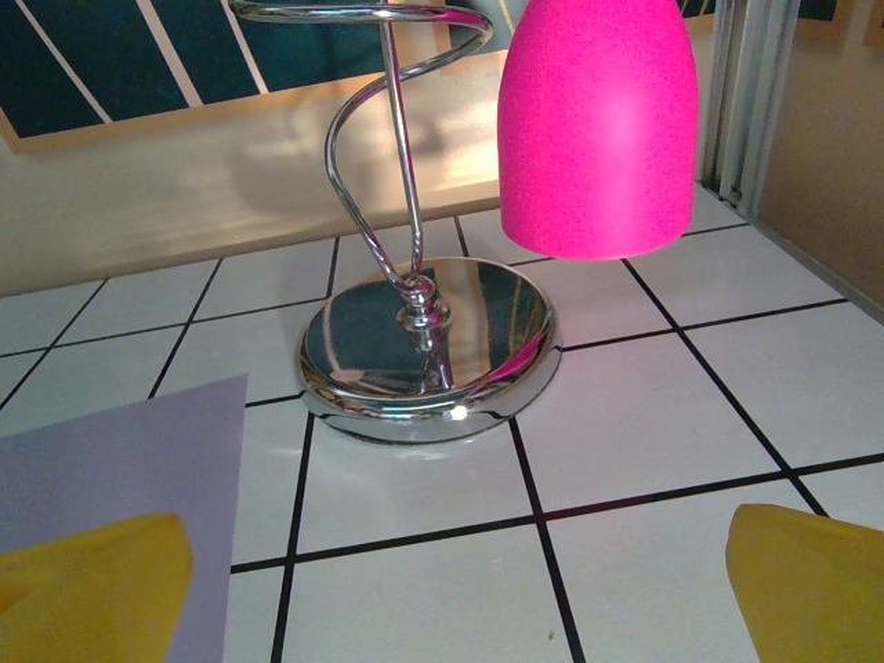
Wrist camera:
### Tell me the sideways distance I'd have to cover to line up with the pink bulb seen at [594, 125]. Answer in centimetres.
right 5 cm

### How much does the wrist need to advance for the fingertips to be even with the pink bulb seen at [594, 125] (centimetres)?
13 cm

### The pink bulb seen at [594, 125] relative to the end effector axis, up/down, as seen from the wrist camera (centimetres)?
up 5 cm

